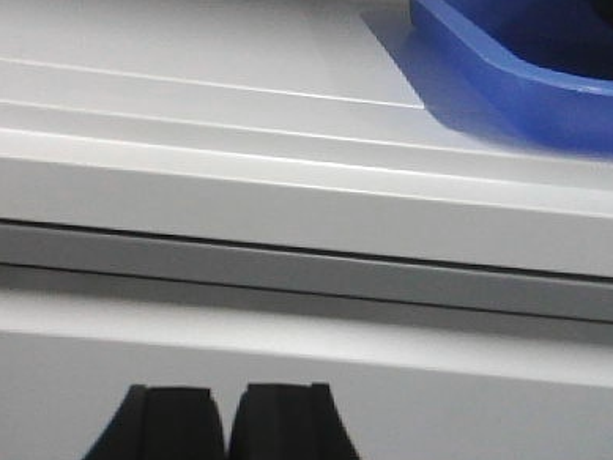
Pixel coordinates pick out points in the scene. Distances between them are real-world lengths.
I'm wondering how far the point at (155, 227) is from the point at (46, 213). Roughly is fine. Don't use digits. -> four centimetres
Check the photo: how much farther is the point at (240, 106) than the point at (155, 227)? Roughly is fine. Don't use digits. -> five centimetres
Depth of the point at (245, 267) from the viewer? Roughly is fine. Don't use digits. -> twenty-eight centimetres
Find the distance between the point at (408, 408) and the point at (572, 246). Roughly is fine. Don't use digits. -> nine centimetres
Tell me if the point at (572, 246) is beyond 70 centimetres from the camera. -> no
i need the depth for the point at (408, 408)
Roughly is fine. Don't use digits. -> thirty-one centimetres
